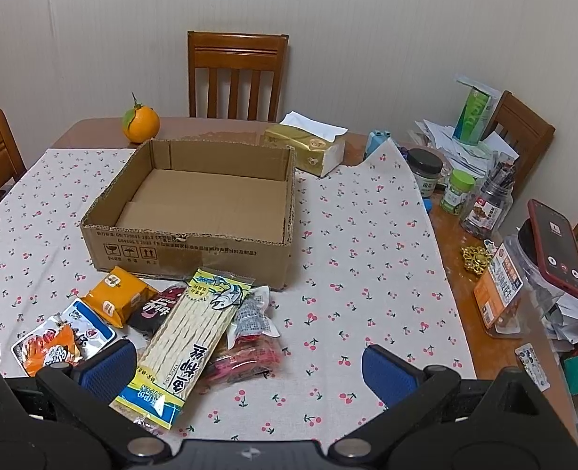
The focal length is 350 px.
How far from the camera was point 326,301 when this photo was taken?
0.430 m

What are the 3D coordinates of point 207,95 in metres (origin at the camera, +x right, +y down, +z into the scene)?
(-0.321, -0.575, 1.327)

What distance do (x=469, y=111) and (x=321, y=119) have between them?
24.89 inches

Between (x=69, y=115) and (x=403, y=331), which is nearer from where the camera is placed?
(x=403, y=331)

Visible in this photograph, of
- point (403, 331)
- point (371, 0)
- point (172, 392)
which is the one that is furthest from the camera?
point (371, 0)

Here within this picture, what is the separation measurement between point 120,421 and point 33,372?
0.345 metres

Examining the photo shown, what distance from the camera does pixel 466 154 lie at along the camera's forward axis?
3.803 feet

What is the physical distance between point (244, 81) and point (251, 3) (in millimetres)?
333

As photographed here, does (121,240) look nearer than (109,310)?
No

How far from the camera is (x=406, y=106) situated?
1.421 meters

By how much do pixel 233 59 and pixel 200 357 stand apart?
1223 millimetres

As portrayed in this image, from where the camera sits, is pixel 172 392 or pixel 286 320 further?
pixel 286 320

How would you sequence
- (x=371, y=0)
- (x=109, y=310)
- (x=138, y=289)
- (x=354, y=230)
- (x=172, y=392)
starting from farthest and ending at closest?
1. (x=371, y=0)
2. (x=354, y=230)
3. (x=138, y=289)
4. (x=109, y=310)
5. (x=172, y=392)

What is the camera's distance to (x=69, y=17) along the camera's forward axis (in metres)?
1.069

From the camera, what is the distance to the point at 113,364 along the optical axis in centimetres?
10.4

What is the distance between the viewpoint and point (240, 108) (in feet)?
4.534

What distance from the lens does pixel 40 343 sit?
31.2 cm

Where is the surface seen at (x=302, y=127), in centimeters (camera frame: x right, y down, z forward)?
(3.0, -21.4, 67.8)

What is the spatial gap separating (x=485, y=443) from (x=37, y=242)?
567mm

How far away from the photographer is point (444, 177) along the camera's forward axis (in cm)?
70.0

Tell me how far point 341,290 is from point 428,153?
362 mm

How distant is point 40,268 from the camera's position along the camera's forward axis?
39.8 centimetres

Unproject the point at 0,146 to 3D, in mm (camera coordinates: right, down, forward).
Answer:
(-601, -207, 541)
